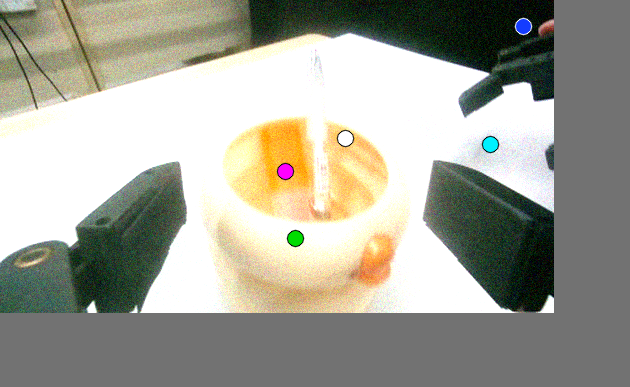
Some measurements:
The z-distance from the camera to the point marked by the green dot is 4.1 inches.
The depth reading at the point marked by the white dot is 6.3 inches.
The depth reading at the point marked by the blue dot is 24.1 inches.
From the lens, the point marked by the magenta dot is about 6.1 inches away.
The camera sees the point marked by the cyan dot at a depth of 12.5 inches.
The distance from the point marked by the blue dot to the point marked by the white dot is 28.4 inches.
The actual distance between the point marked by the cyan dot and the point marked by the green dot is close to 12.6 inches.
